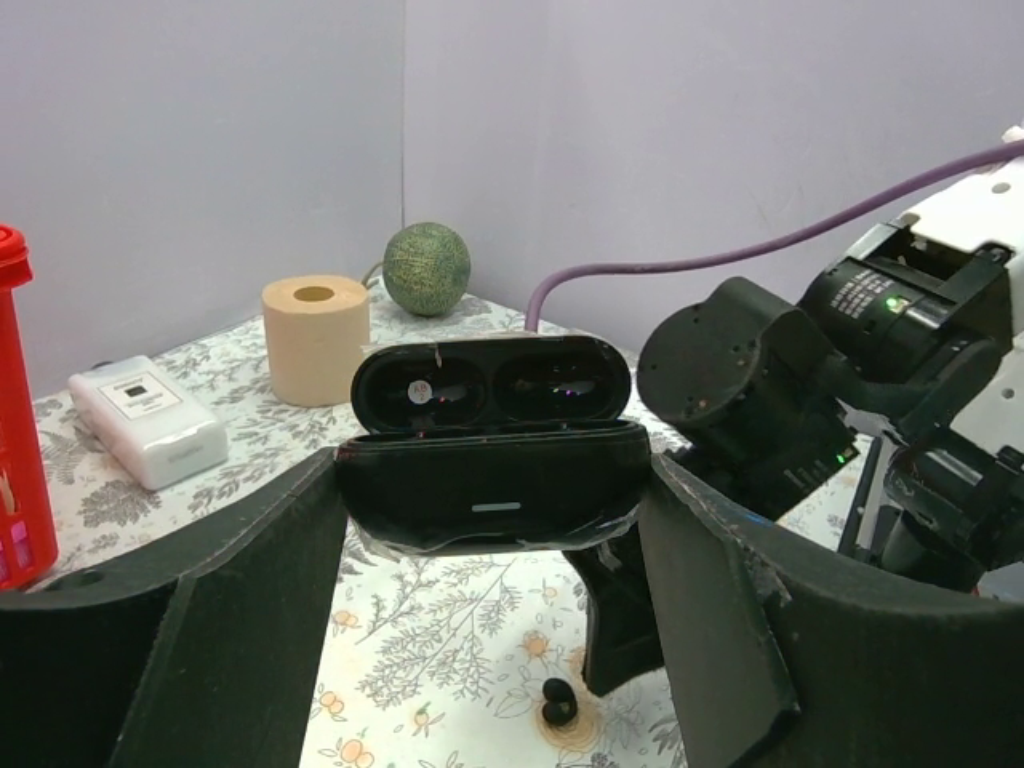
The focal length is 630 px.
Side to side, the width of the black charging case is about 6.4 centimetres.
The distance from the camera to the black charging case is 12.7 centimetres.
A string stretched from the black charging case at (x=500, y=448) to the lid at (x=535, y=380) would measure 2.9 centimetres.
